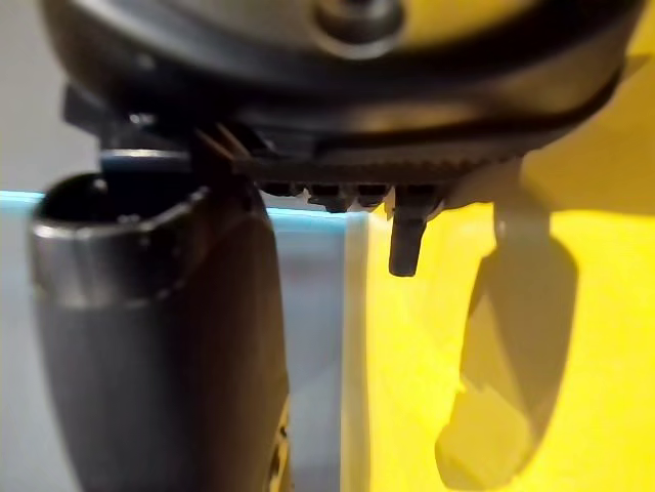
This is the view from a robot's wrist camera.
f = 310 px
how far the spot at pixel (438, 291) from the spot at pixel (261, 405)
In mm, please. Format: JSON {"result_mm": 119}
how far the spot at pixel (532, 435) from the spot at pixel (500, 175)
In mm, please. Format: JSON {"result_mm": 93}
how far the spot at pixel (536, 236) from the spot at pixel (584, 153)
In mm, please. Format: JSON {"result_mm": 28}
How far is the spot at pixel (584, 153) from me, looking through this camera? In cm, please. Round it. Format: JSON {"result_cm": 9}
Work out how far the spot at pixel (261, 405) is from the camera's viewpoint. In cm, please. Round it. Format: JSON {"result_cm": 6}
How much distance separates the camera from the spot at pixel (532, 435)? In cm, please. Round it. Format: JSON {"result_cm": 10}
